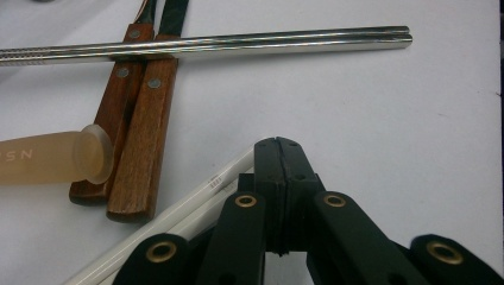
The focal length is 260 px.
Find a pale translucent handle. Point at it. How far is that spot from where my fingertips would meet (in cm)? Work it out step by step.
Where the fingertips would meet: at (273, 159), depth ≈ 11.4 cm
Pale translucent handle: at (54, 159), depth ≈ 8.8 cm
Ahead = object depth − fingertip depth = 8.8 − 11.4 = -2.6 cm
Right of the fingertips ≈ -7.8 cm
Down from the fingertips ≈ -0.2 cm
Total distance = √(ahead² + right² + down²) = √((-2.6)² + (-7.8)² + (-0.2)²) = 8.2 cm
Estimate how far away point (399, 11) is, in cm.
18.8
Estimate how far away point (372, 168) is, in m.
0.126
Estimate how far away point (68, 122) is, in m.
0.123
